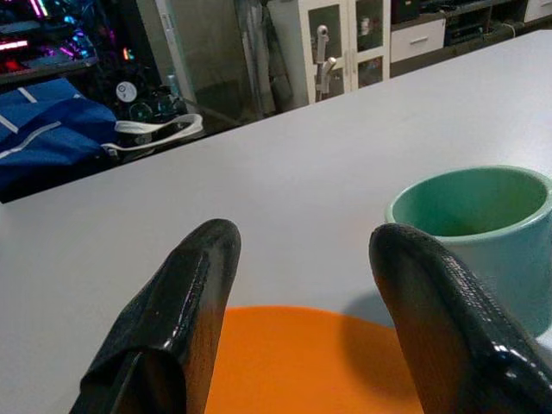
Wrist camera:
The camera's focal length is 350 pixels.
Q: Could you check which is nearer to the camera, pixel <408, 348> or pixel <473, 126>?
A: Pixel <408, 348>.
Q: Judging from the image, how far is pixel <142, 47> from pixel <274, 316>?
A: 998 millimeters.
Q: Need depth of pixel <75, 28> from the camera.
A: 945 millimeters.
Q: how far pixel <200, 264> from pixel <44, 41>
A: 1153 millimeters.
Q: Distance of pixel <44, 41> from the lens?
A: 930 millimeters.
